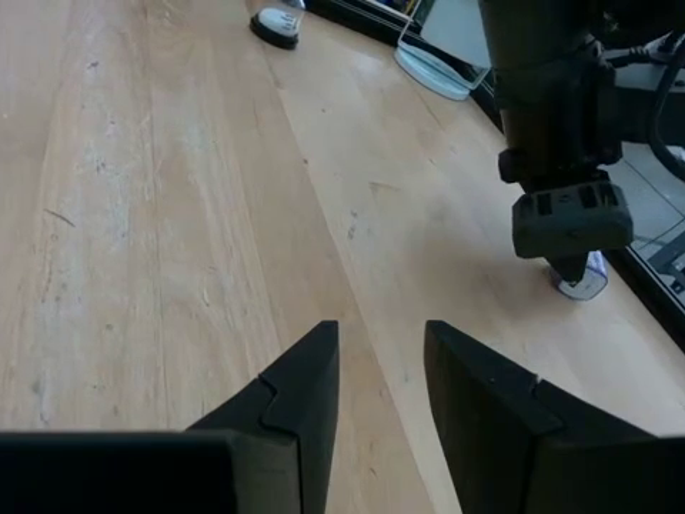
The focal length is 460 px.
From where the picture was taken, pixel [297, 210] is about 264 mm away.
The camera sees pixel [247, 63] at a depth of 364 mm.
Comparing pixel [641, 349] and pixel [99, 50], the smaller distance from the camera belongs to pixel [99, 50].
